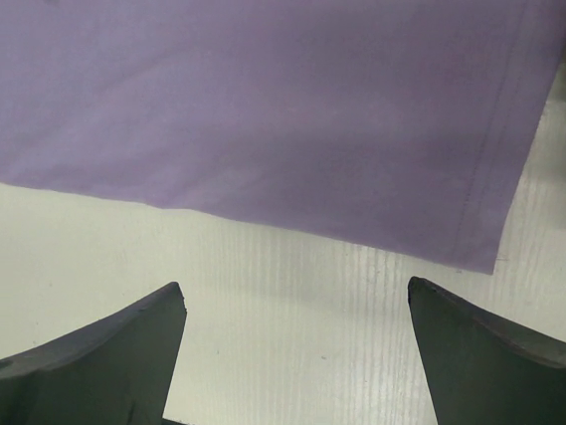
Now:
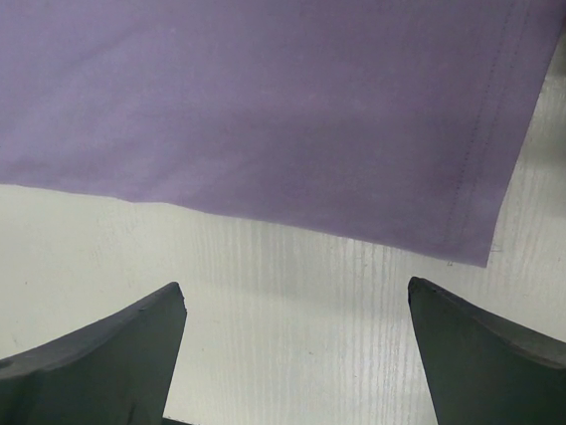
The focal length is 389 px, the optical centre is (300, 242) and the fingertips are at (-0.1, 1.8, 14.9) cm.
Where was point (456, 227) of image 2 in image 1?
[464, 236]
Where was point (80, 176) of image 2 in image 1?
[112, 183]
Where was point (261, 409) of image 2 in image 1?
[272, 414]
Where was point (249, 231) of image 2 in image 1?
[268, 238]
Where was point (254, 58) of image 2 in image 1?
[281, 79]
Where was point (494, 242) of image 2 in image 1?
[500, 251]
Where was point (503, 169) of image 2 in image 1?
[509, 183]
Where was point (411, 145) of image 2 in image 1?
[423, 160]
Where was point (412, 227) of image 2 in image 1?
[423, 236]
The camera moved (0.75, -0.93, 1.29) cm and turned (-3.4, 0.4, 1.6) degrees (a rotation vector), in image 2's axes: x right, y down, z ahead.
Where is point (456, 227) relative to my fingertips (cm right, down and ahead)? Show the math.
Match in image 1: (464, 236)
Lens distortion: small
Without the rotation = (464, 236) rotated by (3.4, -0.4, -1.6) degrees = (461, 208)
Shift in y = 208 - 227 = -19 px
Pixels from centre = 208 - 242 = -34 px
Depth = (focal length · move down - pixels from centre · move ahead) / shift = (389 · (-0.93) - (-34) · 1.29) / (-19) = (-361.77 - (-43.86)) / (-19) = -317.91 / (-19) = 16.7 cm
Right of the camera = (x - centre x) · depth / focal length = (456 - 300) · 16.7 / 389 = 6.7 cm
Down from the camera = (y - centre y) · depth / focal length = (227 - 242) · 16.7 / 389 = -0.6 cm
Offset = (right, down, depth) - fingertips = (6.7, -0.6, 16.7) - (-0.1, 1.8, 14.9) = (6.8, -2.4, 1.8) cm
Between the fingers? no
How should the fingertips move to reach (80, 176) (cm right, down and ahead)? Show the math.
Match in image 1: (112, 183)
Lens distortion: small
Without the rotation = (112, 183) rotated by (3.4, -0.4, -1.6) degrees = (105, 164)
Shift in x = 105 - 80 = 25 px
Pixels from centre = 105 - 300 = -195 px
Depth = (focal length · move right - pixels from centre · move ahead) / shift = (389 · 0.75 - (-195) · 1.29) / 25 = (291.75 - (-251.55)) / 25 = 543.3 / 25 = 21.7 cm
Right of the camera ≈ -12.4 cm
Down from the camera ≈ -3.7 cm
Offset = (right, down, depth) - fingertips = (-12.4, -3.7, 21.7) - (-0.1, 1.8, 14.9) = (-12.3, -5.5, 6.8) cm
Between the fingers? no
